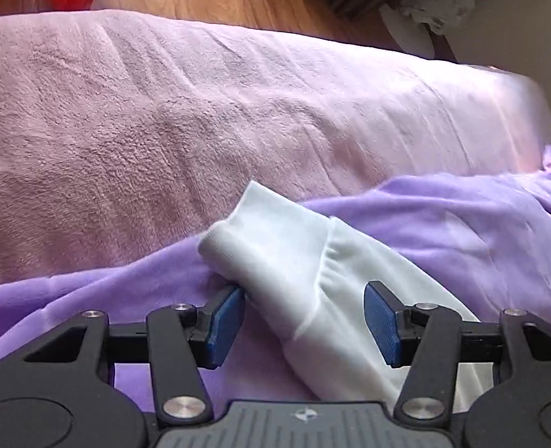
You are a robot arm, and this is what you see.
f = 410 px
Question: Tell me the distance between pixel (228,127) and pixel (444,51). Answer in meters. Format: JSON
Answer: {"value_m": 1.592}

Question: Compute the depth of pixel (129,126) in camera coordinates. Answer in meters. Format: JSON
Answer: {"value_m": 0.214}

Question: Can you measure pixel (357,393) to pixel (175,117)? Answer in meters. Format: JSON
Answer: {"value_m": 0.182}

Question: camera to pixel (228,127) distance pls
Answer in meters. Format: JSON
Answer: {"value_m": 0.254}

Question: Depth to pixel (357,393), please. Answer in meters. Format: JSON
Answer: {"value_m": 0.163}

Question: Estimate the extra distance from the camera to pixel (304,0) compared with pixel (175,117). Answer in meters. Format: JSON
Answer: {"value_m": 0.861}

